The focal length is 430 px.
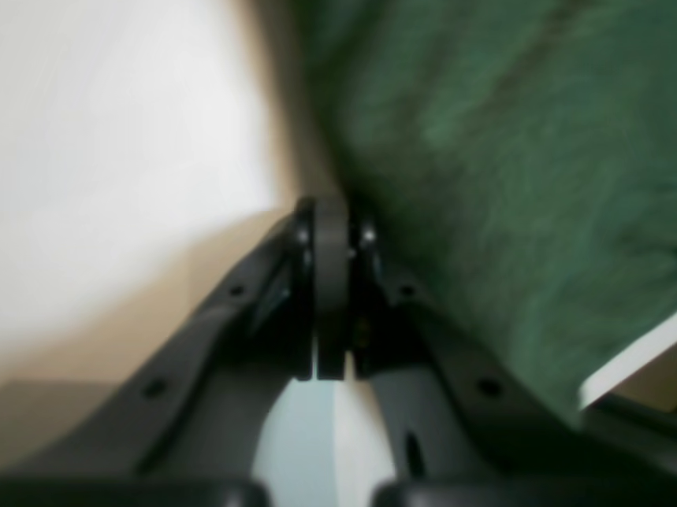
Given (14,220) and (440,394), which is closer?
(440,394)

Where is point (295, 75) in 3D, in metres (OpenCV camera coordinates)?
(-0.011, -0.047, 0.113)

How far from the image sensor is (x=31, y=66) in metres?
0.09

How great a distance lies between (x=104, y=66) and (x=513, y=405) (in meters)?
0.11

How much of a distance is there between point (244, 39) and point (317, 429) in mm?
107

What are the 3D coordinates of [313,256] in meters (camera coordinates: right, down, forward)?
(-0.006, 0.001, 0.099)

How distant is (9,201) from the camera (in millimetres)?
92

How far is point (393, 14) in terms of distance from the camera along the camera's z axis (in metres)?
0.12

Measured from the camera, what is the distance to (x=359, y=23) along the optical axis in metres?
0.11

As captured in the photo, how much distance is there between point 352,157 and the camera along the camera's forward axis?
0.11 m

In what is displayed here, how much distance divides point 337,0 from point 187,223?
0.07 m

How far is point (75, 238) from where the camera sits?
0.10 meters

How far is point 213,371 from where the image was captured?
0.07 meters

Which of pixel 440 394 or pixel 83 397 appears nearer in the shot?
pixel 440 394

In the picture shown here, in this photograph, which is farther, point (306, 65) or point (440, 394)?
point (306, 65)

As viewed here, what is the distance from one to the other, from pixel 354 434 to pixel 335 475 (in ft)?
0.04

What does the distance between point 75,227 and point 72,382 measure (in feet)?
0.12

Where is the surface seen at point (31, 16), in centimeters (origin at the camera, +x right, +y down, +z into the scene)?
(-6.7, -5.2, 9.0)

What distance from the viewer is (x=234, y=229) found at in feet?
0.36

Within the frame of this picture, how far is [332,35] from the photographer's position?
11.1 cm

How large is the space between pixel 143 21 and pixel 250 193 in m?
0.05
